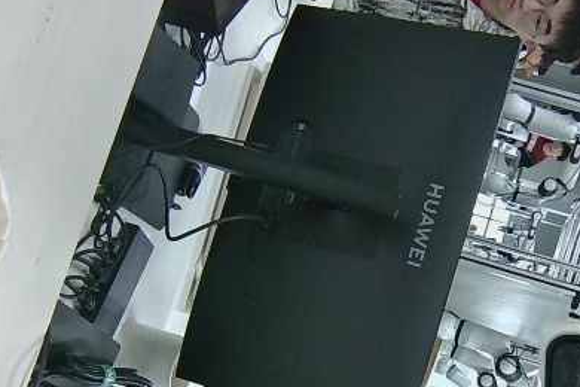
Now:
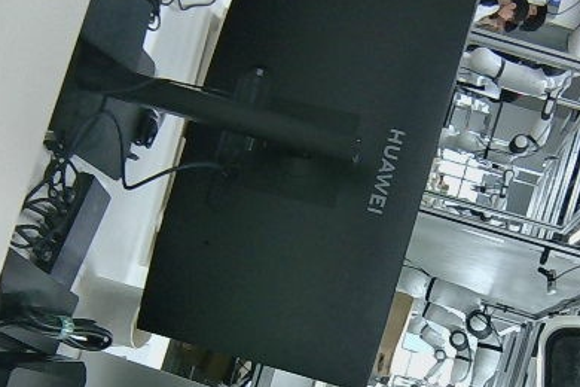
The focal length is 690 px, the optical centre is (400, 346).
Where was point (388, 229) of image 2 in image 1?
[427, 281]
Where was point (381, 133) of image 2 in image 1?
[421, 187]
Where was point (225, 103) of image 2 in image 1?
[266, 157]
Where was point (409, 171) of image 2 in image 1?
[448, 225]
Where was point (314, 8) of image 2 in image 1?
[356, 65]
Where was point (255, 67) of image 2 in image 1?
[297, 122]
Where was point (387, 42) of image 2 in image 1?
[427, 98]
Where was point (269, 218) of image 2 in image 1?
[309, 269]
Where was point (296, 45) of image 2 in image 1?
[338, 101]
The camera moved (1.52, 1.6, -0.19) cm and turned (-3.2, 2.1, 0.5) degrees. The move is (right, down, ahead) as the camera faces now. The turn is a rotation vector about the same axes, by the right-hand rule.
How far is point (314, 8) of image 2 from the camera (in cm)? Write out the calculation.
Same point in image 1: (356, 65)
Lens distortion: small
Corrected for the turn = (356, 65) rotated by (3.2, -2.1, -0.5) degrees = (326, 19)
Shift in x = 326 - 314 = 12 px
Pixels from centre = 326 - 400 = -74 px
Depth = (focal length × move right - pixels from centre × move ahead) / shift = (690 × 1.52 - (-74) × (-0.19)) / 12 = (1048.8 - 14.06) / 12 = 1034.74 / 12 = 86.2 cm
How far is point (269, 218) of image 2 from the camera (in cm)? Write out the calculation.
Same point in image 1: (309, 269)
Lens distortion: small
Corrected for the turn = (309, 269) rotated by (3.2, -2.1, -0.5) degrees = (281, 230)
Shift in x = 281 - 269 = 12 px
Pixels from centre = 281 - 400 = -119 px
Depth = (focal length × move right - pixels from centre × move ahead) / shift = (690 × 1.52 - (-119) × (-0.19)) / 12 = (1048.8 - 22.61) / 12 = 1026.19 / 12 = 85.5 cm
